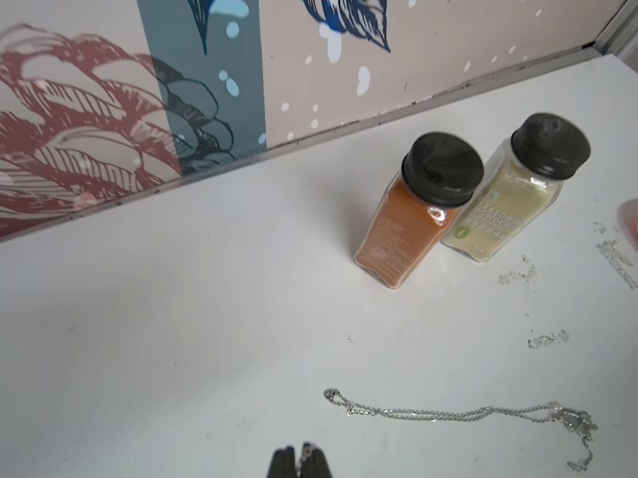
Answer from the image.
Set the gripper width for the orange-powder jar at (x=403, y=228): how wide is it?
Roughly 4.1 cm.
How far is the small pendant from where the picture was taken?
Roughly 23.5 cm.
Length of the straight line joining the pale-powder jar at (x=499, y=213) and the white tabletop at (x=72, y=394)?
Roughly 30.6 cm.
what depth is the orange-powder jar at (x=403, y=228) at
Roughly 21.7 cm.
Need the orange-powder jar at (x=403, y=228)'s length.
Roughly 10.5 cm.
